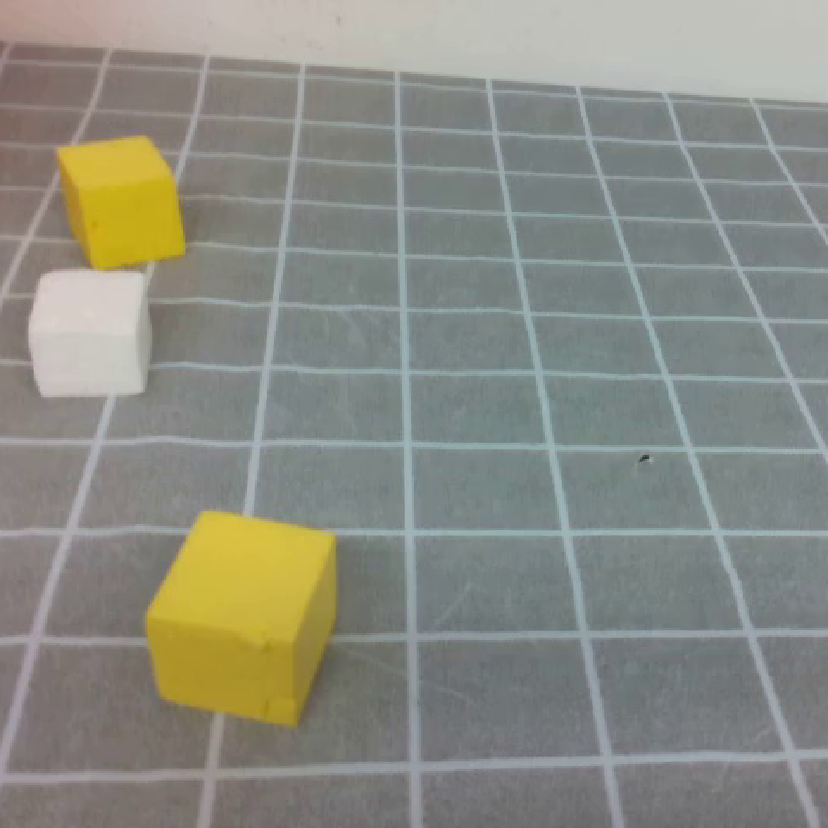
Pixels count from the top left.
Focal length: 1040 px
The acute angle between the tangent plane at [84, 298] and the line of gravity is 87°.
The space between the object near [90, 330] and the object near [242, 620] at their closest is 9.3 centimetres.
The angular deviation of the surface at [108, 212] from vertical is 2°.
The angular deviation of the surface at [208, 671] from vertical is 0°.
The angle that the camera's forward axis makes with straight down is 49°.
